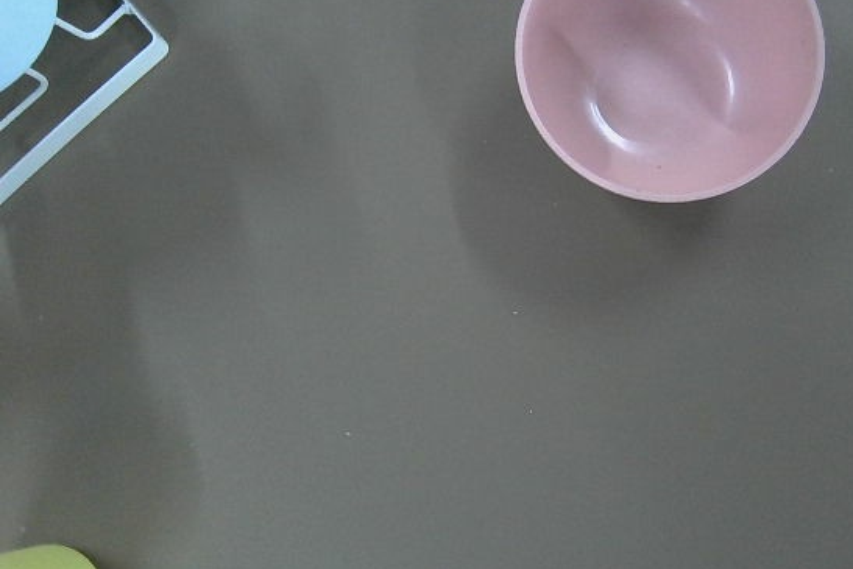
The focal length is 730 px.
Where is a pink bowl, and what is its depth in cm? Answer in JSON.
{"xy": [671, 41], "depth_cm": 38.2}
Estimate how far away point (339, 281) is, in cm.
36.7
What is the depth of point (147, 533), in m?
0.355
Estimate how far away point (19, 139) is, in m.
0.378
